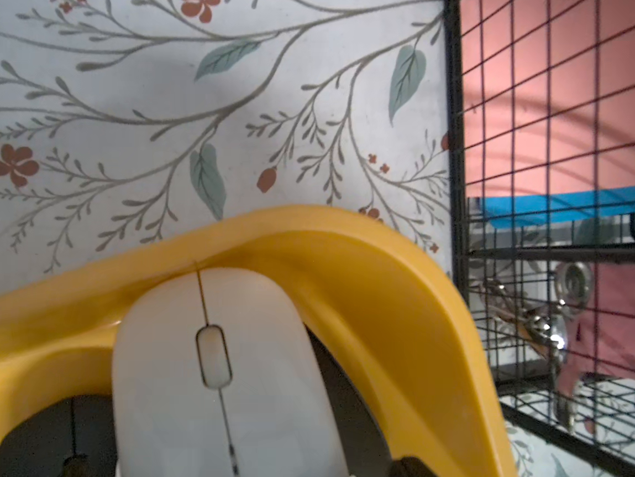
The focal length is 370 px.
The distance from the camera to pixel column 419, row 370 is 0.116 m.
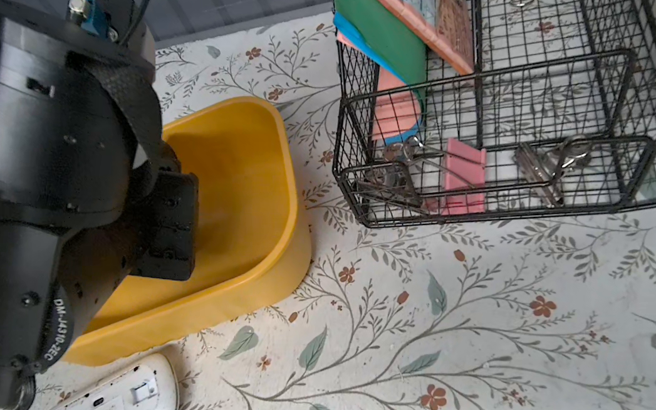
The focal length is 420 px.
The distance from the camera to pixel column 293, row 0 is 0.538 m.
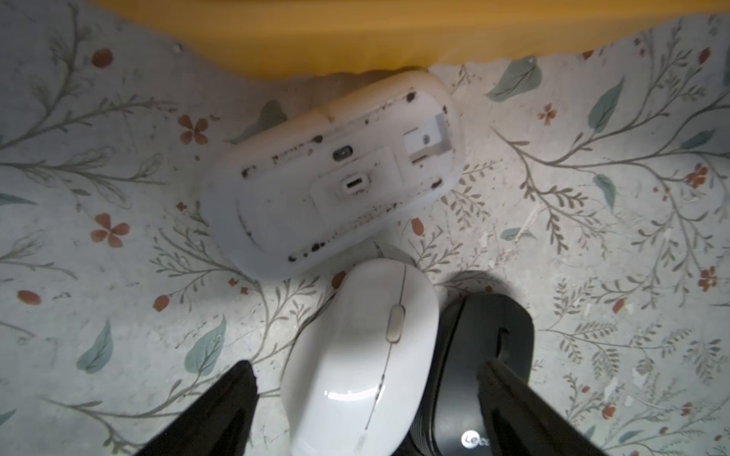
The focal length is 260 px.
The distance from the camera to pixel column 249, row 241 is 0.095 m.
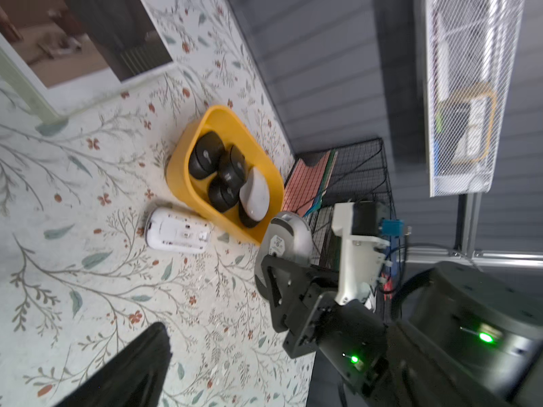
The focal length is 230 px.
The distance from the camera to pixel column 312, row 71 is 0.562 m.
